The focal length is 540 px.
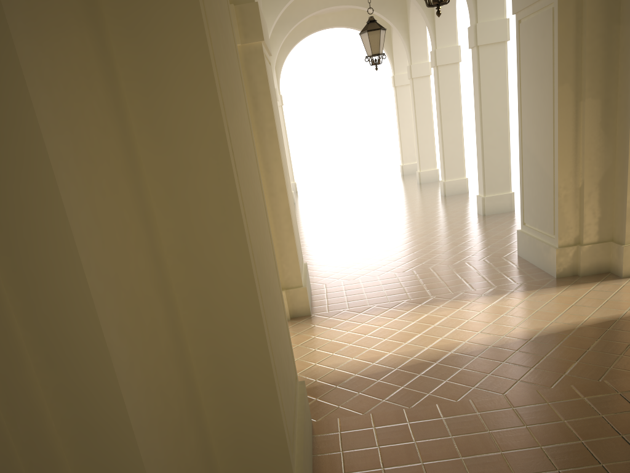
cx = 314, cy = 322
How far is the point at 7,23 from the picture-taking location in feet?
5.45

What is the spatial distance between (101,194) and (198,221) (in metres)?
0.72

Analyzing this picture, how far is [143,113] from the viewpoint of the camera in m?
2.68

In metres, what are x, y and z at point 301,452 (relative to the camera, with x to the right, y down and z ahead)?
(-0.09, 0.90, 3.72)

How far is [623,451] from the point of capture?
3.85 metres

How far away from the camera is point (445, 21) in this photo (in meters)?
14.5

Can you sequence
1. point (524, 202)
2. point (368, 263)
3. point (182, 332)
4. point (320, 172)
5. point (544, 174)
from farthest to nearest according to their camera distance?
point (320, 172) > point (368, 263) > point (524, 202) > point (544, 174) > point (182, 332)

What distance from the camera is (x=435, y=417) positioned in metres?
4.66

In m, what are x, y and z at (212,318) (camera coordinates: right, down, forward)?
(-0.58, -0.03, 3.05)

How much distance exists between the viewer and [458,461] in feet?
13.3

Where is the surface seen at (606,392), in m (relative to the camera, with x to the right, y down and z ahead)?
(2.51, 0.60, 4.62)

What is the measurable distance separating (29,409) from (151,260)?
96 centimetres

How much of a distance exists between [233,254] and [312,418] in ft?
8.01

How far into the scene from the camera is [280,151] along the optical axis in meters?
7.18

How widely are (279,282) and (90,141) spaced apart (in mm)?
2295

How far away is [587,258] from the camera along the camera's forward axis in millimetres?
7420

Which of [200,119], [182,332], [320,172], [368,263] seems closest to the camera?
[200,119]

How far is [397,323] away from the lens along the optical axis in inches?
273

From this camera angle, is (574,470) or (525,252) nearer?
(574,470)

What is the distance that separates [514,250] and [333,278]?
3160mm

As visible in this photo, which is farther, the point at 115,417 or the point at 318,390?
the point at 318,390

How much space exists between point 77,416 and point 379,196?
55.7ft
